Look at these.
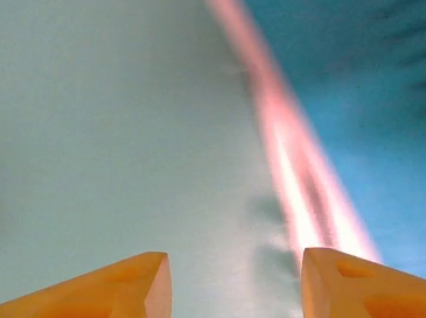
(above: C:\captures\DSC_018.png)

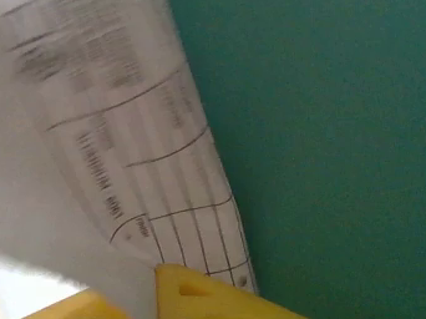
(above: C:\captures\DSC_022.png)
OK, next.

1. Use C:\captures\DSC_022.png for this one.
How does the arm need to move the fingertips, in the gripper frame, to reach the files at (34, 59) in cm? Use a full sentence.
The hand-frame displacement from the fingertips to the files at (34, 59) is 3.4 centimeters left, 2.4 centimeters up and 6.3 centimeters forward.
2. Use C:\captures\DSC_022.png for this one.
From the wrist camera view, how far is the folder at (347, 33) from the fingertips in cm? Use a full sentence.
The distance separating the folder at (347, 33) from the fingertips is 5.8 centimeters.
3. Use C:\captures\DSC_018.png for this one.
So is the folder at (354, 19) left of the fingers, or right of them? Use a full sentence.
With respect to the fingers, the folder at (354, 19) is located on the right.
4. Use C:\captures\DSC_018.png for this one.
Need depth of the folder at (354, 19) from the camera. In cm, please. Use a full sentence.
The estimated depth of the folder at (354, 19) from the camera is 11.2 centimeters.
